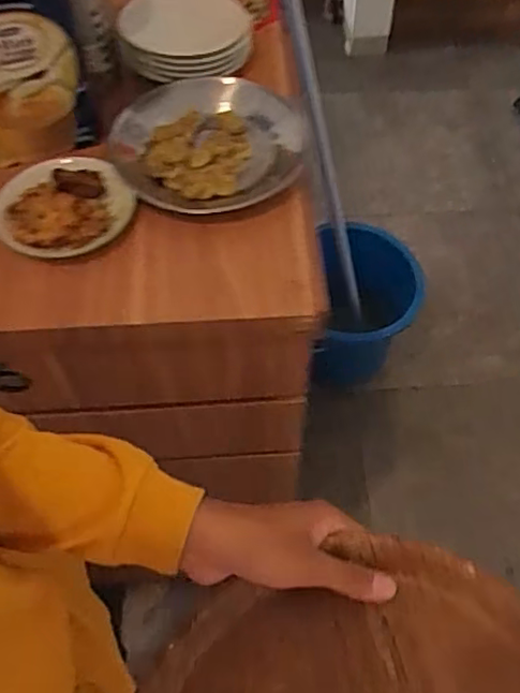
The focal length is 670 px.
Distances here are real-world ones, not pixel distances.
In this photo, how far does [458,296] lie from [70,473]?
159.7cm

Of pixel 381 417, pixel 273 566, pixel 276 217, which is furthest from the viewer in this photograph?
pixel 381 417

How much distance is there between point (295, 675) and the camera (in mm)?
438

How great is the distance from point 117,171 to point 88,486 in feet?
1.23

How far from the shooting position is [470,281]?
6.233 feet

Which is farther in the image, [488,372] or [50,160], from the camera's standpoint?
[488,372]

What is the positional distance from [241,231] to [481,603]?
40.3 centimetres

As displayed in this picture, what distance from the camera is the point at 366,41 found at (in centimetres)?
242.1

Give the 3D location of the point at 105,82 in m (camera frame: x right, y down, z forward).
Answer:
(-0.185, -0.318, 0.791)

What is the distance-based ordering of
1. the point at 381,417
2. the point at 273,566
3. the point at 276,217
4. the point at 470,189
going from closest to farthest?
the point at 273,566 < the point at 276,217 < the point at 381,417 < the point at 470,189

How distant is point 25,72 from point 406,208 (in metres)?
1.54

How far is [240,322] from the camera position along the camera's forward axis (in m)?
0.63

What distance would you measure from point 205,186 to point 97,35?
0.22 meters

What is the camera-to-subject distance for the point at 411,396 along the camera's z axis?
5.559 ft

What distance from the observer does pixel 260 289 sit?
0.64 meters

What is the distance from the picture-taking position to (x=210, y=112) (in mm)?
768

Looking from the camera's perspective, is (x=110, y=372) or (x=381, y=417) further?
(x=381, y=417)

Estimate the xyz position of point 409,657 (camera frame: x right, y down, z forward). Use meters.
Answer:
(0.096, 0.197, 0.437)

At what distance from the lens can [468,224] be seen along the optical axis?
199.5 cm

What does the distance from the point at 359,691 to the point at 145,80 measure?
67.0 centimetres

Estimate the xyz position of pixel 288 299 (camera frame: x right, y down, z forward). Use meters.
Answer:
(0.028, -0.045, 0.639)

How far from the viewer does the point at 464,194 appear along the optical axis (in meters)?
2.02

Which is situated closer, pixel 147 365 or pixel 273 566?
pixel 273 566
